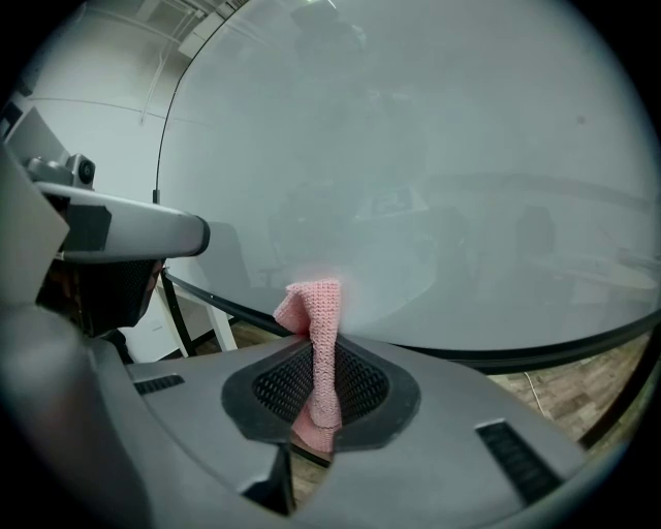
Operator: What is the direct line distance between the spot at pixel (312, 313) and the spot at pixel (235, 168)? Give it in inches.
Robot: 6.1 in
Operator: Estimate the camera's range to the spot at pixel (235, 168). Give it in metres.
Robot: 0.131 m
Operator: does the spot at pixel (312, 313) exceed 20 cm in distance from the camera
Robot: no
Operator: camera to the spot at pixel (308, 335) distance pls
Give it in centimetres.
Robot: 10.0 cm
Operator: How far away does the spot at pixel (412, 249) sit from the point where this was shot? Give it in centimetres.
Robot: 7.7 cm
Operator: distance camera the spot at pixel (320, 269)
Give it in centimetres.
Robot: 10.5 cm
